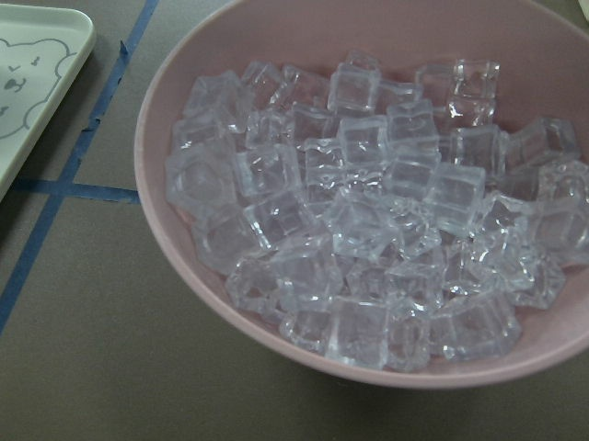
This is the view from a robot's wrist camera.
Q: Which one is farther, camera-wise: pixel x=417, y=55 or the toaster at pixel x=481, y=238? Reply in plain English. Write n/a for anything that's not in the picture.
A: n/a
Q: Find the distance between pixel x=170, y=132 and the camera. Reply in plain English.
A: Pixel x=170, y=132 sits 18.3 cm from the camera.
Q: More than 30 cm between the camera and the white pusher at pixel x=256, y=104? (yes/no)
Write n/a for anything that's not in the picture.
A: n/a
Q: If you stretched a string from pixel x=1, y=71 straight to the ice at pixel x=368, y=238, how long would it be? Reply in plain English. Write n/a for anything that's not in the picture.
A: The estimated distance from the ice at pixel x=368, y=238 to pixel x=1, y=71 is 31.7 cm.
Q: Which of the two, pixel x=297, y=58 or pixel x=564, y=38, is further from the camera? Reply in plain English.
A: As for pixel x=297, y=58 and pixel x=564, y=38, the farther away is pixel x=297, y=58.
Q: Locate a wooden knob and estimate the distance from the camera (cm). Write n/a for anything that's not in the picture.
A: n/a
